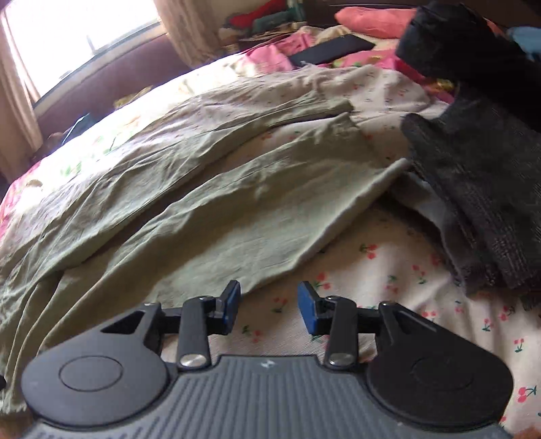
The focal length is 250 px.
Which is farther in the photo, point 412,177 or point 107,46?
point 107,46

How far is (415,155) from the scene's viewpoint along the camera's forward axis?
20.0 centimetres

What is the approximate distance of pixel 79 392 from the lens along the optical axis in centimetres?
3.3

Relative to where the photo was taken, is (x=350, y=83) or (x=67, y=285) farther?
(x=350, y=83)

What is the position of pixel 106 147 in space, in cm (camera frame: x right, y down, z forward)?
(-42.2, -21.2, 54.9)

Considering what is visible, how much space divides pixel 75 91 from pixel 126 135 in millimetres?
1683

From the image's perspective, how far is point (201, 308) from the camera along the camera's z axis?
87mm

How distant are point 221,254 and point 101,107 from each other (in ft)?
6.765

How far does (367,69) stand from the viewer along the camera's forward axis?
36.3 centimetres

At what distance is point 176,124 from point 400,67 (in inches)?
17.67

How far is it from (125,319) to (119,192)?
0.334 m

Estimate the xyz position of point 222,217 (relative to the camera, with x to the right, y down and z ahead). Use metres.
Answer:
(-0.042, -0.009, 0.246)

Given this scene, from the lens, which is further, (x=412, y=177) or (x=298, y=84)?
(x=298, y=84)

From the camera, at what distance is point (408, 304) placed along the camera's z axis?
14.8 cm

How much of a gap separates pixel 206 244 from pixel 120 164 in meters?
0.300

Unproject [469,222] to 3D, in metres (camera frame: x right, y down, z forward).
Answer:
(0.163, -0.003, 0.153)

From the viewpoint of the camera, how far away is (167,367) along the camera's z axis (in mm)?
52

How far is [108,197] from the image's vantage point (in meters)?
0.336

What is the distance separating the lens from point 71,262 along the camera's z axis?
0.248 meters

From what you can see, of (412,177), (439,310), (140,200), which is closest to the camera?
(439,310)

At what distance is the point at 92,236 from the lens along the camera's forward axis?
261 millimetres

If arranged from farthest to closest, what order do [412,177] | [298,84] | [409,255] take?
[298,84]
[412,177]
[409,255]

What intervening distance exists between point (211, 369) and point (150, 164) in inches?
14.11
